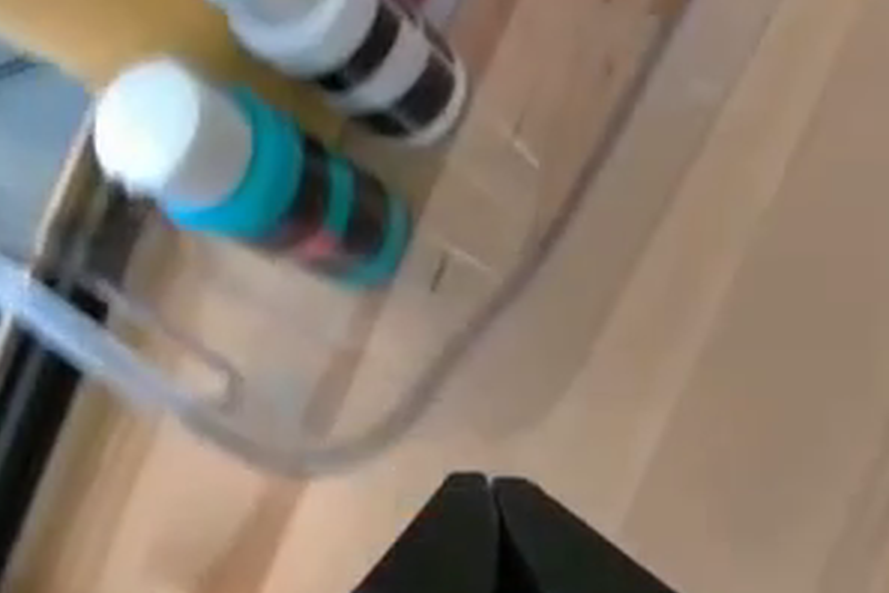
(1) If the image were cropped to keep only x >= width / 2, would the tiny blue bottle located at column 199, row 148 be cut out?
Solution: Yes
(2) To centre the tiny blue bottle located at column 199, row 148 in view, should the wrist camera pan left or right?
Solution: Left
